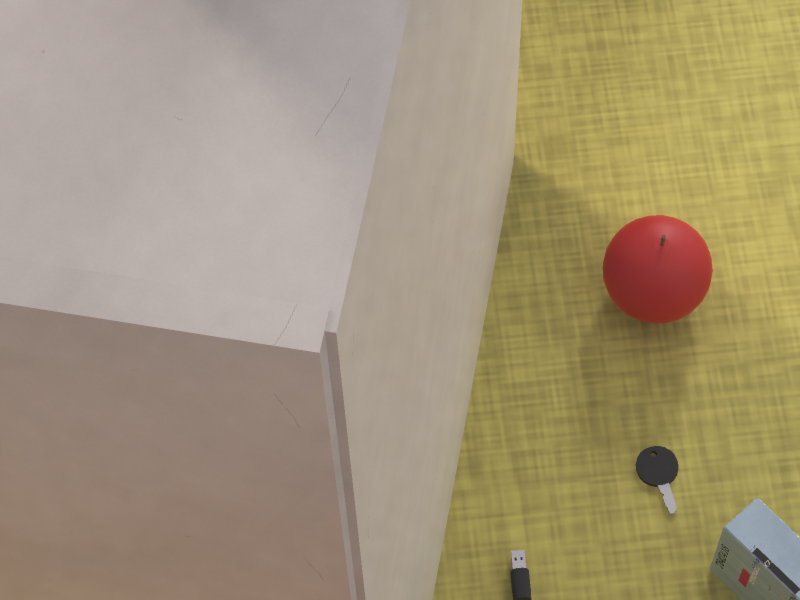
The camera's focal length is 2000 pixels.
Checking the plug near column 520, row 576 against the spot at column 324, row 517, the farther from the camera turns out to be the plug near column 520, row 576.
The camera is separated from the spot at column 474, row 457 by 124 cm.
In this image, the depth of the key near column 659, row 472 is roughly 122 cm.
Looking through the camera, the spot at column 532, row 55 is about 138 cm away.
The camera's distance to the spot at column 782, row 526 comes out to 114 cm.
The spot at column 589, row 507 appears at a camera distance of 122 cm.
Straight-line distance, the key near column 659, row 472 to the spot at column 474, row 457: 11 cm.
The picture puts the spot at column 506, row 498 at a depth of 122 cm.
